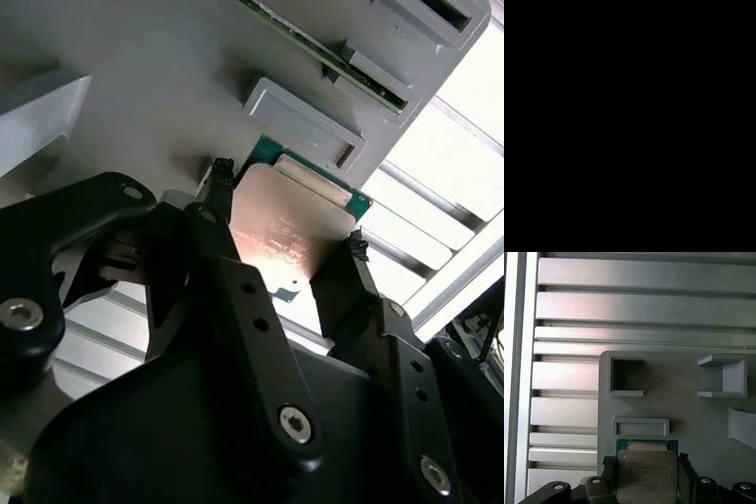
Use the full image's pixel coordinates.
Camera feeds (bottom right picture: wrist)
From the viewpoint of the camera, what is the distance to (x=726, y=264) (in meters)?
0.237

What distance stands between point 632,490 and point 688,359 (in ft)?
0.467

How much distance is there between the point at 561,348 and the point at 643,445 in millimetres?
146

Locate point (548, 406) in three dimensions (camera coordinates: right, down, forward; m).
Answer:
(-0.091, 0.031, 0.234)

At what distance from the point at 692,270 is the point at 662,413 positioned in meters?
0.165

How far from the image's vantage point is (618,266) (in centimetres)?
23.8

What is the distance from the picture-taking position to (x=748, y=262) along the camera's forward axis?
23.7 cm

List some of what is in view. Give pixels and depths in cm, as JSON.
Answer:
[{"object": "grey tray", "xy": [688, 415], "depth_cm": 22.3}]

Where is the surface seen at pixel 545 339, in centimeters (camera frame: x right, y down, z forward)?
(-9.7, -4.5, 23.9)

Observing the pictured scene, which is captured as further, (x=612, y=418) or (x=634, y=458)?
(x=612, y=418)

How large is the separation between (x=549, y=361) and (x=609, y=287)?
0.109 metres

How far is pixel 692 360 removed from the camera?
0.739 feet

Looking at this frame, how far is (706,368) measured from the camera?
22.4 cm

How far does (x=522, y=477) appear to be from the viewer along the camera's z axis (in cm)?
23.1

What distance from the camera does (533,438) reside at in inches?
9.16

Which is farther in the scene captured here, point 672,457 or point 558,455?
point 558,455

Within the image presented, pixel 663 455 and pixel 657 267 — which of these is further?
pixel 657 267

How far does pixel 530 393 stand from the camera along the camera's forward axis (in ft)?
0.771
